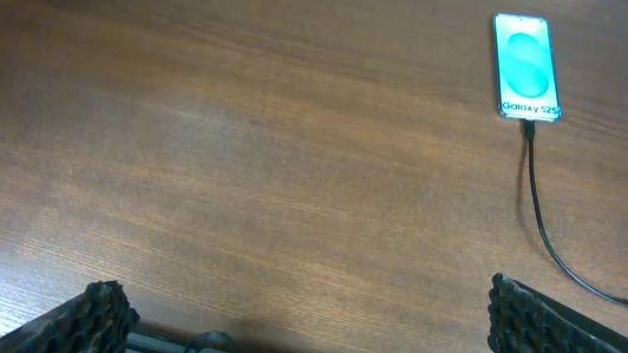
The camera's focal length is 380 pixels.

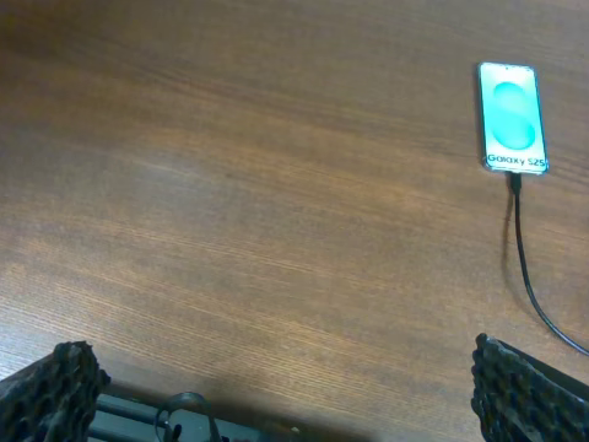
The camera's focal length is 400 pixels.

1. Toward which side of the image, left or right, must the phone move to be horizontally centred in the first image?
Left.
